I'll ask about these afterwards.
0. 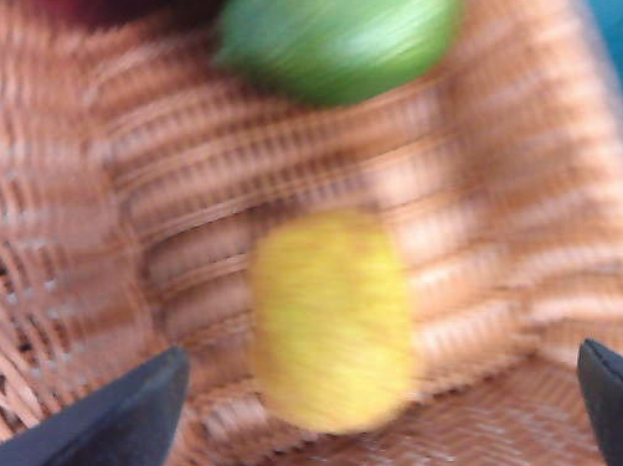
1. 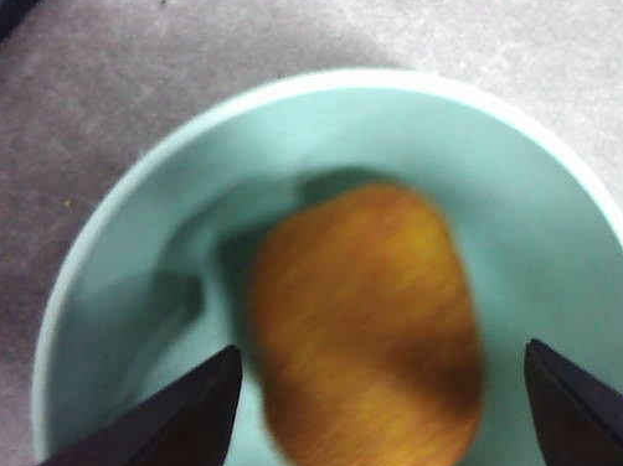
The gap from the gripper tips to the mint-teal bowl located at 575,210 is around 5 cm.
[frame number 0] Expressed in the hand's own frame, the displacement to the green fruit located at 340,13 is 2 cm to the left, 7 cm up and 9 cm forward.
